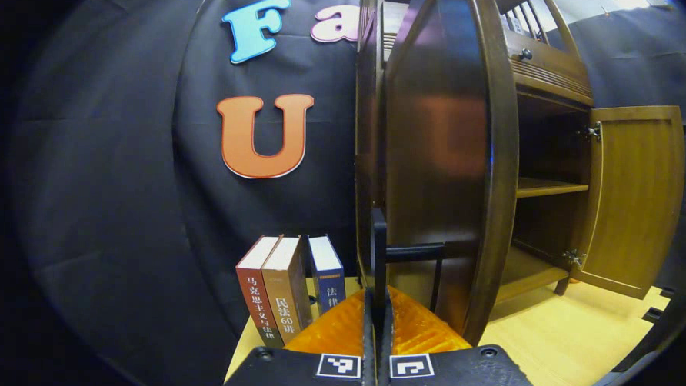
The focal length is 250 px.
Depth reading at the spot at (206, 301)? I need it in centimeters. The camera is separated from the spot at (206, 301) by 71.0 cm.
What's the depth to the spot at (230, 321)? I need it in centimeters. The estimated depth of the spot at (230, 321) from the camera is 79.9 cm.
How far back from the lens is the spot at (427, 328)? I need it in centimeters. The spot at (427, 328) appears at a camera distance of 8.5 cm.
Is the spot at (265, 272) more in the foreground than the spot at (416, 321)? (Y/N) N
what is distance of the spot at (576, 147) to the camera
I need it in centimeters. Relative to the camera, the spot at (576, 147) sits at a depth of 40.1 cm.
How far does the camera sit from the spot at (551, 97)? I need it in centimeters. From where the picture was taken, the spot at (551, 97) is about 32.4 cm away.
